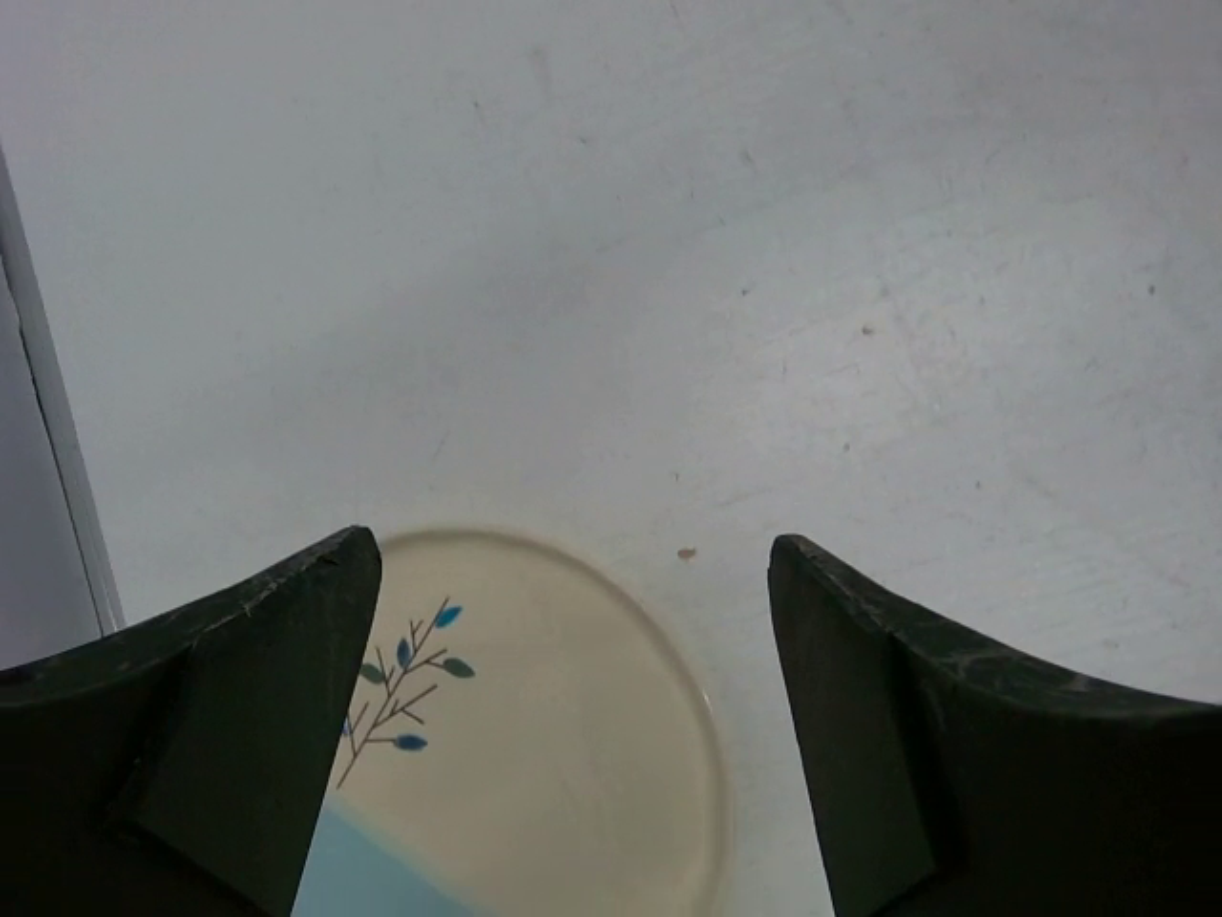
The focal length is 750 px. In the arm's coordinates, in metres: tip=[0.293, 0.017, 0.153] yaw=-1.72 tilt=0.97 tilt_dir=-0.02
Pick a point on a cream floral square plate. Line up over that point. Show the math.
Cream floral square plate: at (527, 763)
Spot straight below the gripper: (654, 536)
Gap right in the image ≈ -0.048 m
Gap up in the image ≈ -0.088 m
Image right, in the arm's axes = (cos(yaw), sin(yaw)) = (cos(-1.72), sin(-1.72)) = (-0.149, -0.989)
Image up, in the arm's axes = (-sin(yaw), cos(yaw)) = (0.989, -0.149)
Move = gap right × image right + gap up × image up = -0.048 × (-0.149, -0.989) + (-0.088) × (0.989, -0.149) = (-0.080, 0.061) m
Target = tip + move = (0.293, 0.017) + (-0.080, 0.061) = (0.213, 0.078) m
Distance to move = √((-0.080)² + 0.061²) = 0.101 m
Already lined up (within 0.02 m)? 0.101 ≥ 0.02, so no
